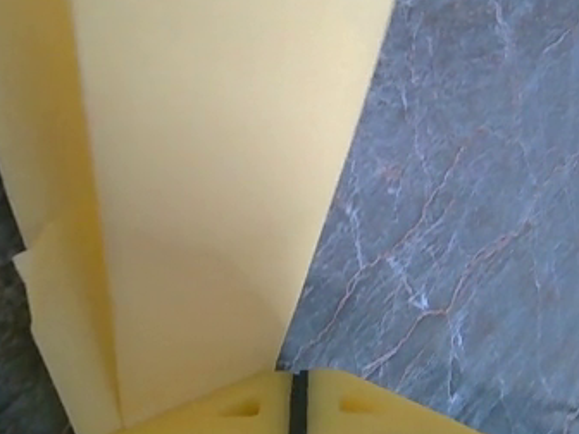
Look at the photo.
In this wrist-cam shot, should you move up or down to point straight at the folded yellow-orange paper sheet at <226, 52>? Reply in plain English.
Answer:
Go up to aim at the folded yellow-orange paper sheet at <226, 52>.
